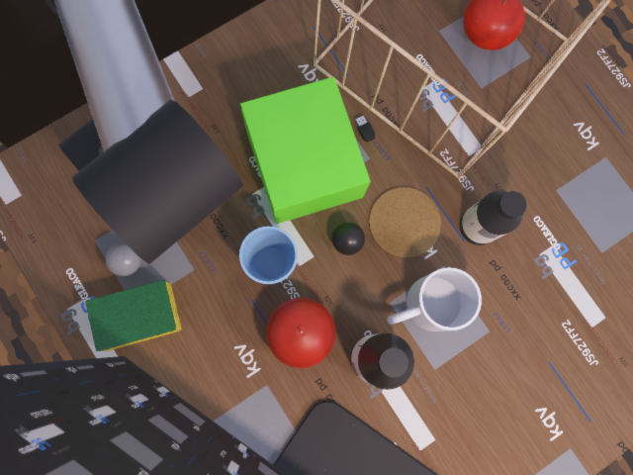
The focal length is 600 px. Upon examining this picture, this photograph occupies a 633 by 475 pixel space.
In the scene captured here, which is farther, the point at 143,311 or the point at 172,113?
the point at 143,311

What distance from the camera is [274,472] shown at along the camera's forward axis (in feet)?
1.859

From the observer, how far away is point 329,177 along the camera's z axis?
71.7 cm

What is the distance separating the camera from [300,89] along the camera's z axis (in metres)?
0.735

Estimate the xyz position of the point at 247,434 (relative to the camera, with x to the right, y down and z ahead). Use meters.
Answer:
(-0.085, 0.245, 0.740)

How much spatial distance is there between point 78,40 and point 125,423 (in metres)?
0.358

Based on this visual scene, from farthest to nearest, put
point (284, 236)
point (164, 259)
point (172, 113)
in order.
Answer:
point (164, 259)
point (284, 236)
point (172, 113)

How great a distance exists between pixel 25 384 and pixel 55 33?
2.456ft

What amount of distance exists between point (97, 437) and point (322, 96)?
0.504m

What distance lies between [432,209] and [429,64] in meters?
0.208

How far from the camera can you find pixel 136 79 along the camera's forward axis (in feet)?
1.746

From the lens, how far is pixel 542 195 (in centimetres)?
81.0

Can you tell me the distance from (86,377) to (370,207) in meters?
0.452

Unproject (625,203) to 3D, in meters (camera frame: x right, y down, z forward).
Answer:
(0.421, -0.046, 0.812)

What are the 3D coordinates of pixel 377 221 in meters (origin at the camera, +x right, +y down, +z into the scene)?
(0.081, -0.022, 0.790)

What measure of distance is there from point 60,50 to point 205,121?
348 millimetres

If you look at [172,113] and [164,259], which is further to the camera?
[164,259]

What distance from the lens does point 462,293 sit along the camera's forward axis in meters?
0.760

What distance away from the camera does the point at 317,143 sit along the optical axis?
0.724 metres

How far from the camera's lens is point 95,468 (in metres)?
0.303

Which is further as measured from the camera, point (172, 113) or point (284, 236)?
point (284, 236)

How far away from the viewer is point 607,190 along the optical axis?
32.06 inches

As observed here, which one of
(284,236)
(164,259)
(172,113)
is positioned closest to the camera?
(172,113)
